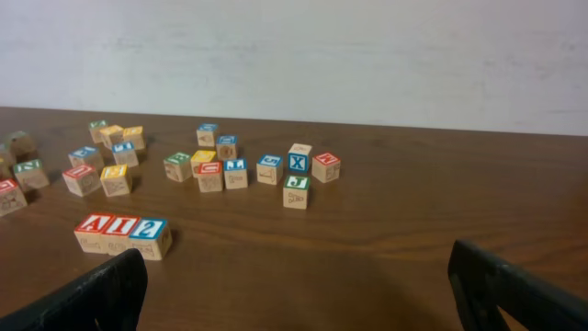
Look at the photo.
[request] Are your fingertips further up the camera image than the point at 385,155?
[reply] no
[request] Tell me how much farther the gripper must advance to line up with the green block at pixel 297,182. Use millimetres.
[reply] ~263 mm
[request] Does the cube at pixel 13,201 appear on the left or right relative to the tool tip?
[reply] left
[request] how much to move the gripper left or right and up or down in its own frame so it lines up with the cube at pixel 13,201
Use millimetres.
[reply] left by 348 mm, down by 124 mm
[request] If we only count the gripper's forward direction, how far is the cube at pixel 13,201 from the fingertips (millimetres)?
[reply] ~241 mm
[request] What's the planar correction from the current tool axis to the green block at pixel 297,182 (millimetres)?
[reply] right by 6 mm, down by 107 mm
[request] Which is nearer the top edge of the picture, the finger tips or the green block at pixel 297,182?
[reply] the green block at pixel 297,182
